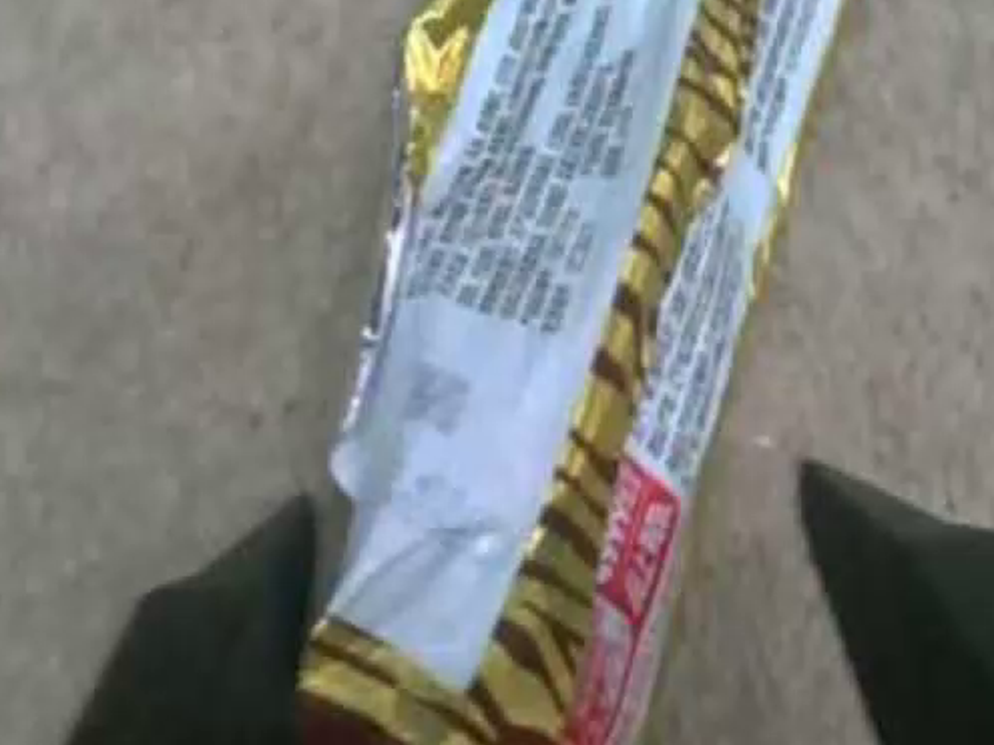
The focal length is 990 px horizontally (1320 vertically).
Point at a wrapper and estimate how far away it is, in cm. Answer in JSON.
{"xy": [619, 43], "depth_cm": 15.2}
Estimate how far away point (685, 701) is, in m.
0.145
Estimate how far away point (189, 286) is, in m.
0.147
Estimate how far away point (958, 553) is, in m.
0.101
